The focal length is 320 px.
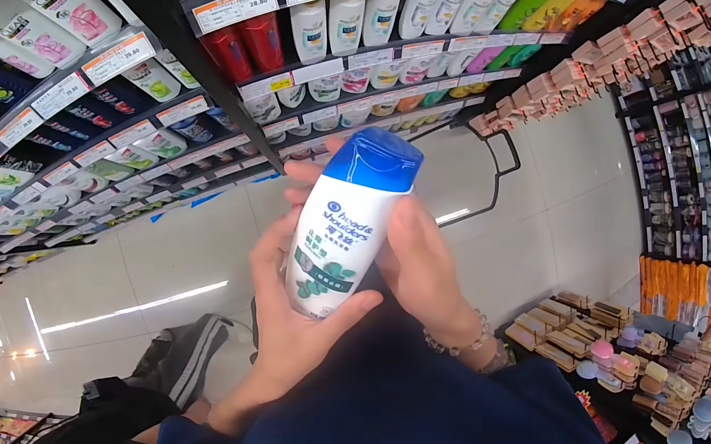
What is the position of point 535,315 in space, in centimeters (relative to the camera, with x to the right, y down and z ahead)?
(96.3, 47.1, 146.1)

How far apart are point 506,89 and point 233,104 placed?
0.951 metres

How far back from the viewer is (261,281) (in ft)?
0.754

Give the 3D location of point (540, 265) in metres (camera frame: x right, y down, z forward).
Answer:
(1.121, 0.251, 1.703)

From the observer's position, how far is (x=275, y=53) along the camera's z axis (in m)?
0.467

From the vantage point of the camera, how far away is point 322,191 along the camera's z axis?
0.200 m

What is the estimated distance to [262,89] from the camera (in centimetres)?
53.8

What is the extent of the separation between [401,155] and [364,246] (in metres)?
0.061

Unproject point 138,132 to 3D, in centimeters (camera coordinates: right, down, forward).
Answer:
(-39.6, -17.3, 48.5)

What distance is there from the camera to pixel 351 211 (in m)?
0.193

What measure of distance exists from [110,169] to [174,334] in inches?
44.47

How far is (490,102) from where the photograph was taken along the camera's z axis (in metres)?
1.159

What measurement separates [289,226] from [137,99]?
428 mm

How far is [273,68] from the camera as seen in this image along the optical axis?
509 mm

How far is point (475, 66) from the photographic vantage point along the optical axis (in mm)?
795

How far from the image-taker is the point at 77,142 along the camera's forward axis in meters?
0.419
